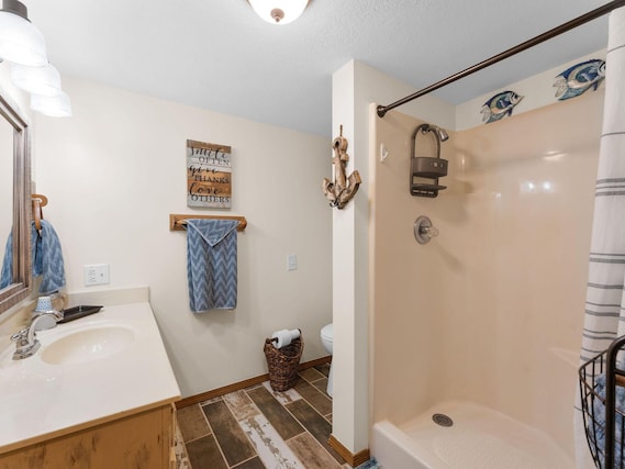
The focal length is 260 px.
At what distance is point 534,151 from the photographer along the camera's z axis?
1.65 meters

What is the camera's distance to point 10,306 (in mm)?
1054

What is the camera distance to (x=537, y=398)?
1.60m

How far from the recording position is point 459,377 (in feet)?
6.19

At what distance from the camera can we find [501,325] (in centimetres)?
179

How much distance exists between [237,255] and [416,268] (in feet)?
4.40

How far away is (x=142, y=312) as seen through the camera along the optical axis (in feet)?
4.97

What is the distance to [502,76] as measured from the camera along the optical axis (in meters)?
1.63

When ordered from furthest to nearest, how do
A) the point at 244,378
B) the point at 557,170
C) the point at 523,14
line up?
the point at 244,378, the point at 557,170, the point at 523,14

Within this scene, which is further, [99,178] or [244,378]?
[244,378]

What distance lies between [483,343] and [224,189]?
218 cm

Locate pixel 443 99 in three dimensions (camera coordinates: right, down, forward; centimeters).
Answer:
(93, -96, 190)

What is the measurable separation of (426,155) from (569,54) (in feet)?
2.68

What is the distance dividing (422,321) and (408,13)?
1.65 meters

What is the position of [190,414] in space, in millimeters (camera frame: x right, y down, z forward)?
(-861, 1270, 1846)

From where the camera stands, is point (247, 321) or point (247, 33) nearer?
point (247, 33)

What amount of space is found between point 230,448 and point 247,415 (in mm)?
286

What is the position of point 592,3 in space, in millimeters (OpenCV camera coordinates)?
(1151, -949, 1111)

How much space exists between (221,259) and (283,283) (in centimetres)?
63

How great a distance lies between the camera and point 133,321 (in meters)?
1.36

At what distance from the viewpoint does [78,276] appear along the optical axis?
1570mm

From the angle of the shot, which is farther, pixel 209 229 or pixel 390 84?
pixel 209 229

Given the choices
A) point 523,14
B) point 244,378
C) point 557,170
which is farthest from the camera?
point 244,378
